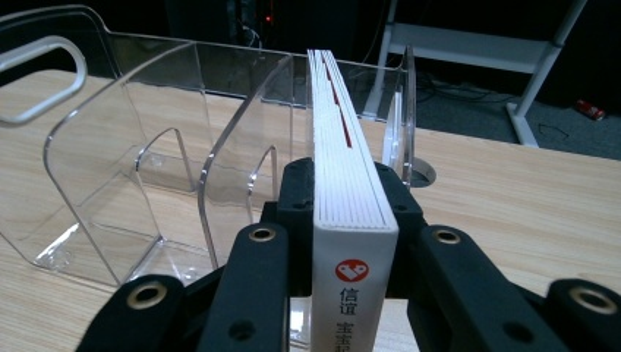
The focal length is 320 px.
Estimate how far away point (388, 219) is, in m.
0.069
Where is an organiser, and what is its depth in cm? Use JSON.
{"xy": [164, 173], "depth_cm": 31.1}
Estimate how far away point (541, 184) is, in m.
0.323
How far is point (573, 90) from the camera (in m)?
1.692
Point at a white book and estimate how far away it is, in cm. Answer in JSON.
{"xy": [355, 223], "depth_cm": 6.8}
